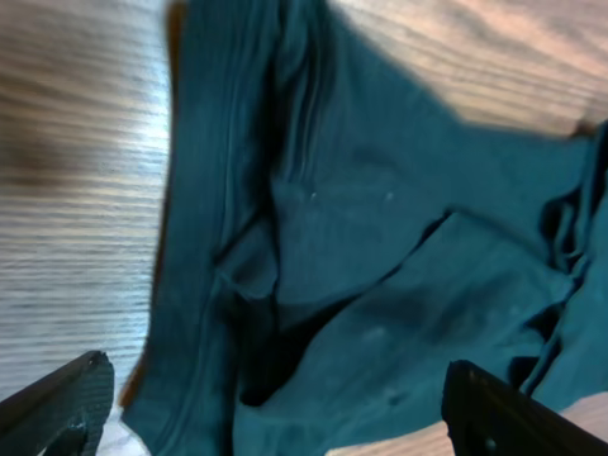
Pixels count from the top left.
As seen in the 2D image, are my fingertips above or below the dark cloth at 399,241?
The fingertips appear below the dark cloth at 399,241 in the 2D image.
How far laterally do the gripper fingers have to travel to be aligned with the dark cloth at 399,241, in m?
0.050 m to the right, more or less.
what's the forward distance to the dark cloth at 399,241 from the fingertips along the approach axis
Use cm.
It's 8.0 cm.
